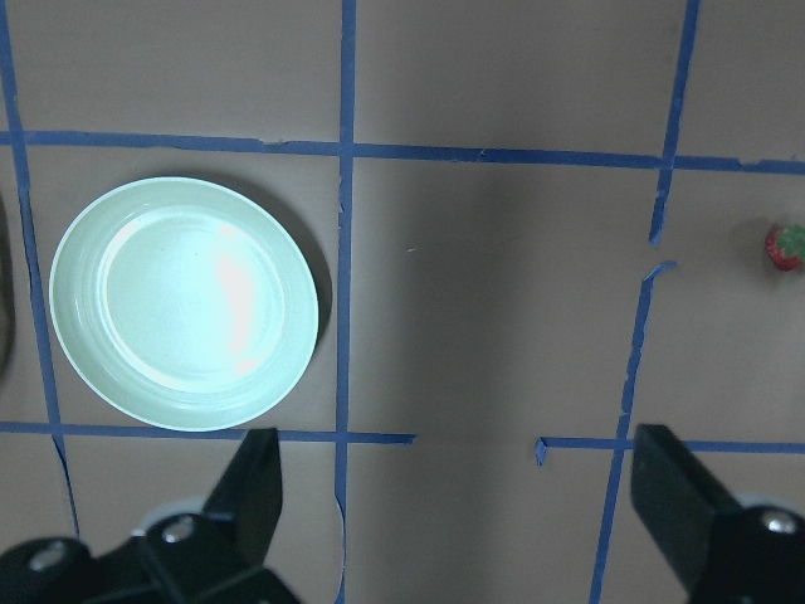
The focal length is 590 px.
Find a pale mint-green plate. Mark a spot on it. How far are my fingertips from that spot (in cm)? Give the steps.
Where the fingertips would meet: pixel (455, 442), depth ~ 15.9 cm
Pale mint-green plate: pixel (185, 308), depth ~ 45.6 cm
Ahead = object depth - fingertip depth = 45.6 - 15.9 = 29.7 cm
Right of the fingertips ~ -18.7 cm
Down from the fingertips ~ -3.2 cm
Total distance = sqrt(ahead**2 + right**2 + down**2) = sqrt(29.7**2 + (-18.7)**2 + (-3.2)**2) = 35.2 cm
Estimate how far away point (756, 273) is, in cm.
46.5
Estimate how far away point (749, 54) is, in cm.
41.7
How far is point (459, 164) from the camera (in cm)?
43.4
